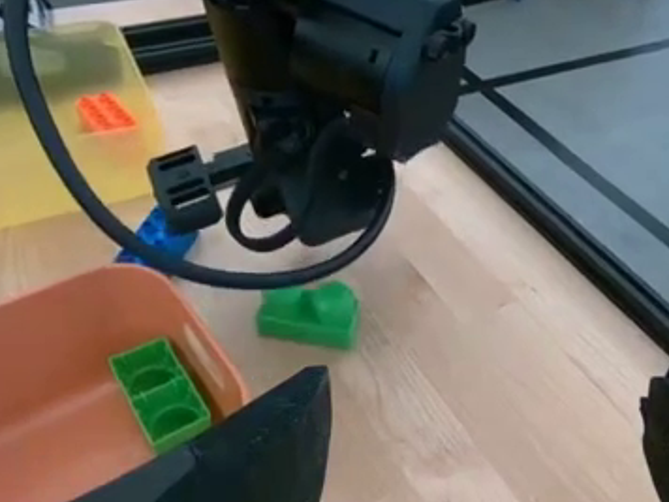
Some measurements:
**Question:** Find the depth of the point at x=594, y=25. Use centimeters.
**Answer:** 278.6

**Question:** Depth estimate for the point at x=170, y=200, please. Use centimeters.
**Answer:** 36.9

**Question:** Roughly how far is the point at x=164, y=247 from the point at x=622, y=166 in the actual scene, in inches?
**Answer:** 75.5

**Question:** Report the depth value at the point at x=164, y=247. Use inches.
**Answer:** 17.5

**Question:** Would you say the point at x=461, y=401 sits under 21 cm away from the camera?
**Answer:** no

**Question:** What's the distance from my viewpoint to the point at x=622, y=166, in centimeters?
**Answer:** 198.7

